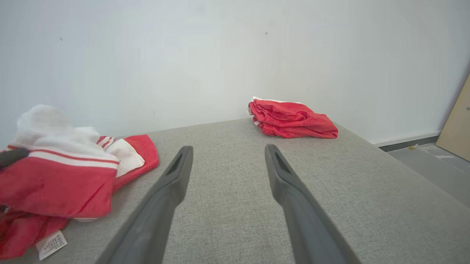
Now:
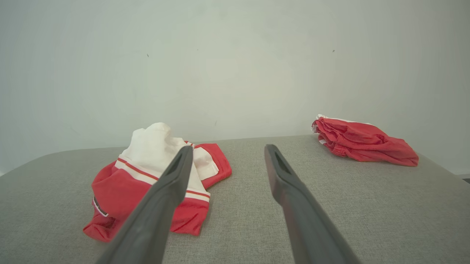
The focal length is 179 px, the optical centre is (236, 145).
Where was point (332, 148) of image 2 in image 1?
[262, 128]
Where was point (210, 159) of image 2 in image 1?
[133, 150]
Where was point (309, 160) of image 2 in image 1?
[241, 141]
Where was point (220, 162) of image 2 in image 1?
[149, 153]
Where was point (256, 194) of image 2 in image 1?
hidden
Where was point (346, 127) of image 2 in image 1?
[271, 106]
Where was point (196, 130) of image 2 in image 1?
[133, 122]
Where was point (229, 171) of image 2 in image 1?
[155, 162]
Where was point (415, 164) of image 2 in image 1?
[335, 136]
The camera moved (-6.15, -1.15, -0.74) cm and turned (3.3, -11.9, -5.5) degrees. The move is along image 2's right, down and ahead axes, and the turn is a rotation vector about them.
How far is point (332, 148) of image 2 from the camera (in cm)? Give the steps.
Match in image 1: (262, 128)
Lens distortion: small
With the camera's turn undone = (262, 128) rotated by (-3.3, 11.9, 5.5) degrees = (303, 142)
Parallax in x = 303 − 332 = -29 px
Pixels from centre = 303 − 236 = 67 px
Depth = (focal length × move right − pixels from centre × move ahead) ÷ parallax = (179 × (-6.15) − 67 × (-0.74)) ÷ (-29) = (-1100.85 − (-49.58)) ÷ (-29) = -1051.27 ÷ (-29) = 36.3 cm
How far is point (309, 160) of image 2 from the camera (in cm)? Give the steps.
Match in image 1: (241, 141)
Lens distortion: small
With the camera's turn undone = (241, 141) rotated by (-3.3, 11.9, 5.5) degrees = (279, 154)
Parallax in x = 279 − 309 = -30 px
Pixels from centre = 279 − 236 = 43 px
Depth = (focal length × move right − pixels from centre × move ahead) ÷ parallax = (179 × (-6.15) − 43 × (-0.74)) ÷ (-30) = (-1100.85 − (-31.82)) ÷ (-30) = -1069.03 ÷ (-30) = 35.6 cm
